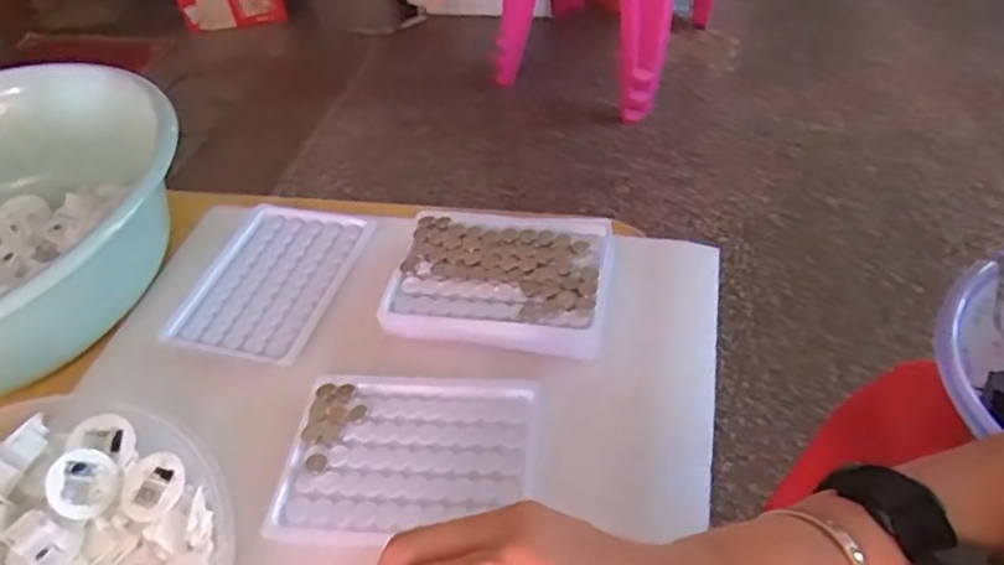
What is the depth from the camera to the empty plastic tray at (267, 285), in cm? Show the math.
Edge pixels: (161, 338), (375, 224)
Physical size parallel to the image plane ≈ 16.0 cm
Apparent size = √((375 − 161)² + (338 − 224)²) = 242 px
Focal length ≈ 710 px
Depth = focal length × physical size / apparent size = 710 × 16.0 / 242 = 46.9 cm
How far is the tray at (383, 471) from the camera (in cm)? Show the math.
Edge pixels: (287, 458), (534, 466)
Physical size parallel to the image plane ≈ 12.8 cm
Apparent size = √((534 − 287)² + (466 − 458)²) = 247 px
Depth = focal length × physical size / apparent size = 710 × 12.8 / 247 = 36.8 cm
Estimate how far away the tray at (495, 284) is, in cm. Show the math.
Edge pixels: (392, 273), (606, 302)
Physical size parallel to the image plane ≈ 13.3 cm
Apparent size = √((606 − 392)² + (302 − 273)²) = 216 px
Depth = focal length × physical size / apparent size = 710 × 13.3 / 216 = 43.7 cm
